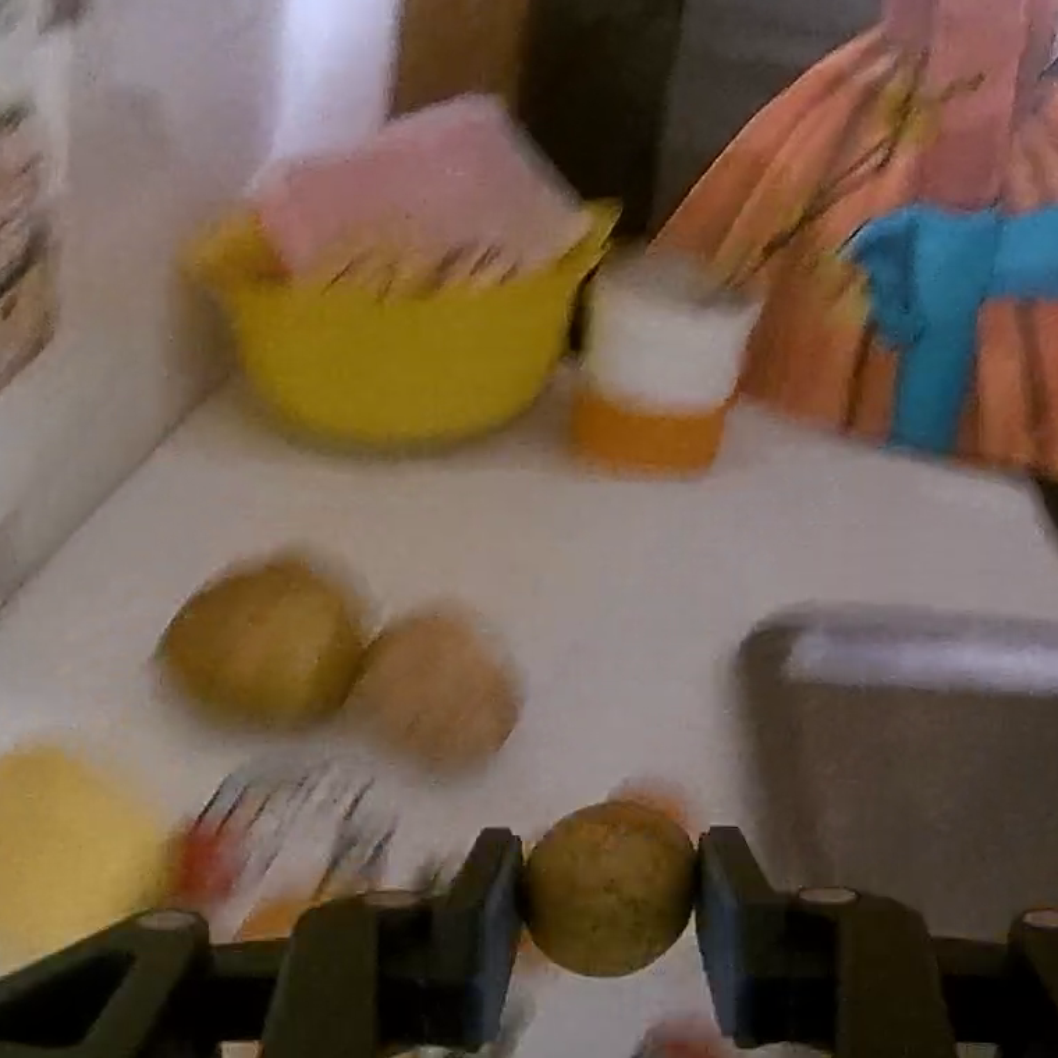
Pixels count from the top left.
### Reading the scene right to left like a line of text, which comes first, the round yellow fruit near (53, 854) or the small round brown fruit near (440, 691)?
the small round brown fruit

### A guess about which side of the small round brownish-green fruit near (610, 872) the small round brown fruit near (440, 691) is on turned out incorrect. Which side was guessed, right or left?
right

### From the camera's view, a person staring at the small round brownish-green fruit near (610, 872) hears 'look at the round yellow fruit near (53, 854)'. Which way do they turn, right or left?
left

